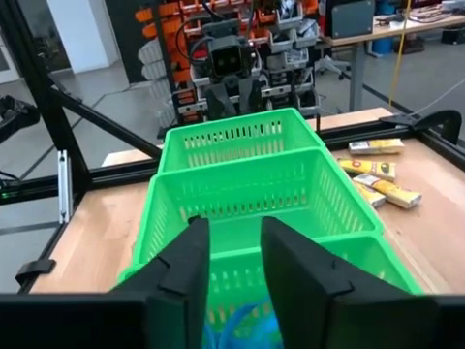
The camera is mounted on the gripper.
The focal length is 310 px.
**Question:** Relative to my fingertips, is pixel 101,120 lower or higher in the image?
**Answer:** Higher

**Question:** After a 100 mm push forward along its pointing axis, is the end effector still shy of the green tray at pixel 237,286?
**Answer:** No

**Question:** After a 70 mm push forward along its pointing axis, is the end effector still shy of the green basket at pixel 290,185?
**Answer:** Yes

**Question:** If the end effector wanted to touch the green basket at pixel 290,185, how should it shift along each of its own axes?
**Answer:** Right 68 mm, then down 54 mm, then forward 170 mm

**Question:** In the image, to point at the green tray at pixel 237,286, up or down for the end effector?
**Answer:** Down

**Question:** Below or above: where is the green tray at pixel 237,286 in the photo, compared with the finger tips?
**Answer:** Below

